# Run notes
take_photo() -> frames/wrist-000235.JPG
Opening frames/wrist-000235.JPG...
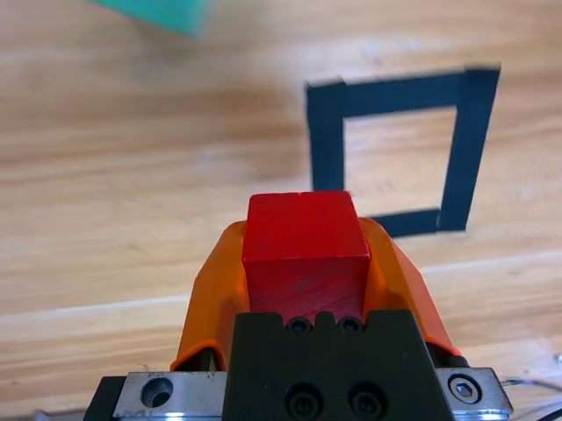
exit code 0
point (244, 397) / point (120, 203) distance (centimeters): 17
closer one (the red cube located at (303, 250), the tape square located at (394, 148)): red cube
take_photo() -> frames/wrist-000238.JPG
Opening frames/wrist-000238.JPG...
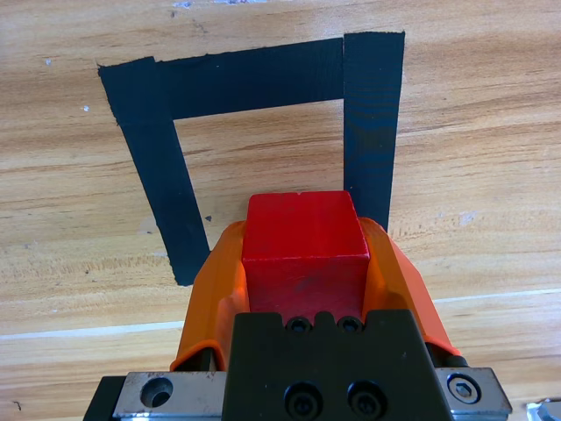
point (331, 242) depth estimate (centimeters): 11
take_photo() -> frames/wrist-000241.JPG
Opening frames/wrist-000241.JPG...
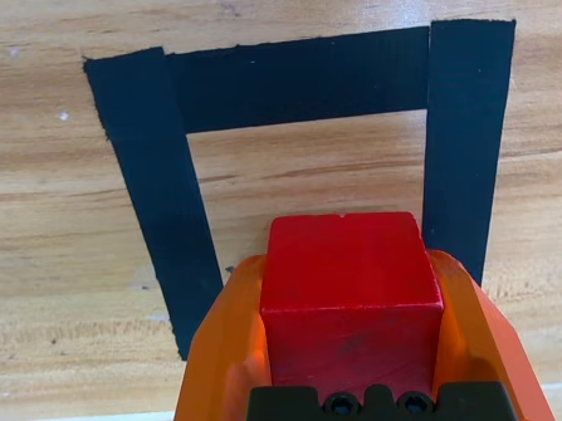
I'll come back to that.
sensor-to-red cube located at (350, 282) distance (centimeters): 11
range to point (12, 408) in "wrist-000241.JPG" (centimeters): 19
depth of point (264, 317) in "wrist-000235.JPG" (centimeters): 8
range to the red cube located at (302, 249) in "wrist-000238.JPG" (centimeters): 11
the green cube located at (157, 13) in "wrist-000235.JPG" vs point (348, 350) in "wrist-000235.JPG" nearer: point (348, 350) in "wrist-000235.JPG"
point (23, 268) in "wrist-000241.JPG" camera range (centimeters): 16
